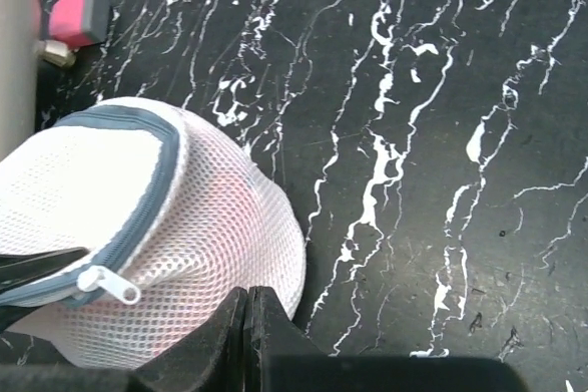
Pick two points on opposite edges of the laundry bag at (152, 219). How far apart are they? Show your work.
True size ≈ 14.1 cm
Endpoints: (50, 340), (225, 135)
Apparent size = sqrt((225 - 50)^2 + (340 - 135)^2) = 270 px
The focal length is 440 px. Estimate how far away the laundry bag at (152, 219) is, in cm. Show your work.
Distance from the camera = focal length * true size / apparent size = 440 * 14.1 / 270 = 23.0 cm
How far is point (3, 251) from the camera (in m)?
0.208
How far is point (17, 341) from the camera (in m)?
0.373
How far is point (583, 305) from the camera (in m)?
0.242
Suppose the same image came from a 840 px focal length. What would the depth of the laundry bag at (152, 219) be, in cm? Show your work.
Distance from the camera = focal length * true size / apparent size = 840 * 14.1 / 270 = 43.9 cm
